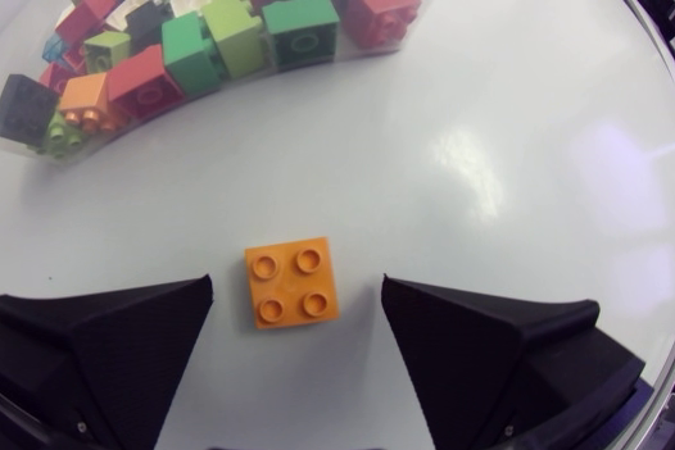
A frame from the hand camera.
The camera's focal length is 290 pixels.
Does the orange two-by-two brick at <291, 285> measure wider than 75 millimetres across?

No

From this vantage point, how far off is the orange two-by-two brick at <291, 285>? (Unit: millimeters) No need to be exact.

I'd say 104 millimetres.

